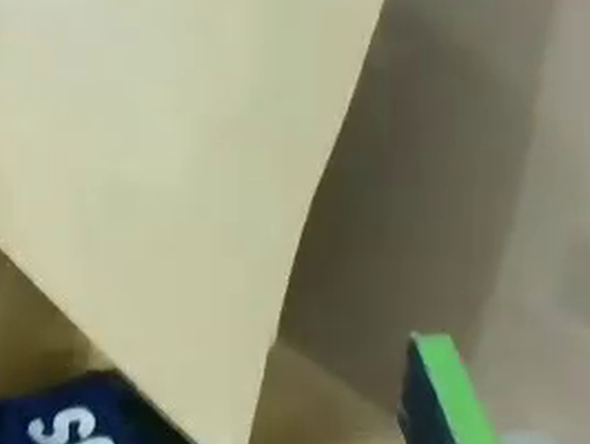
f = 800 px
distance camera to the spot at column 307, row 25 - 211 mm
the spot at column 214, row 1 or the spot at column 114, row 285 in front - the spot at column 214, row 1
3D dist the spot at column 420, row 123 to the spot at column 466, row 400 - 175 mm
